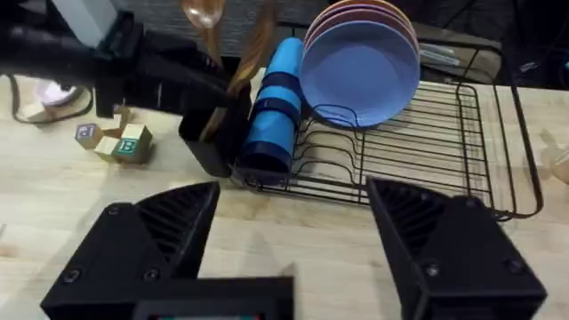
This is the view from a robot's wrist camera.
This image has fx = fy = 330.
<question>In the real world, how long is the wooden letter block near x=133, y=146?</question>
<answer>2.6 inches</answer>
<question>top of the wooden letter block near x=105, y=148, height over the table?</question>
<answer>1.2 inches</answer>
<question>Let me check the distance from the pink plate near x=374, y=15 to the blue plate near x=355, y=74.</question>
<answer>3.6 inches</answer>
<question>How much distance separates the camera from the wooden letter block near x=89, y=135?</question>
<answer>20.8 inches</answer>
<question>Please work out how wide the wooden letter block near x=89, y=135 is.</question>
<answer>1.6 inches</answer>
